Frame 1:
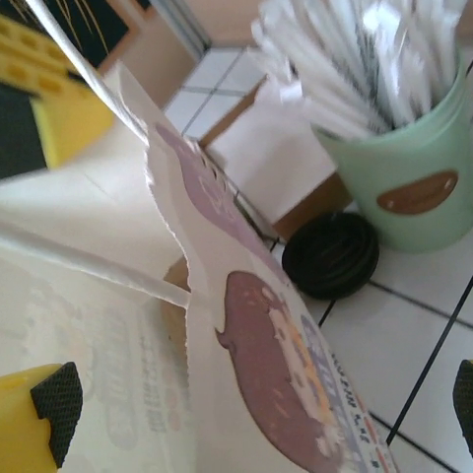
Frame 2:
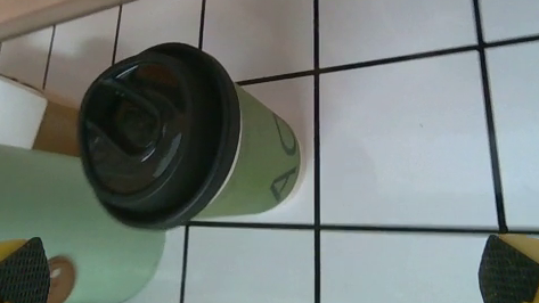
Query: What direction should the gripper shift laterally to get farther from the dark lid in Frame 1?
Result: left
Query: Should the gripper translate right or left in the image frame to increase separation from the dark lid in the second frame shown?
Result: right
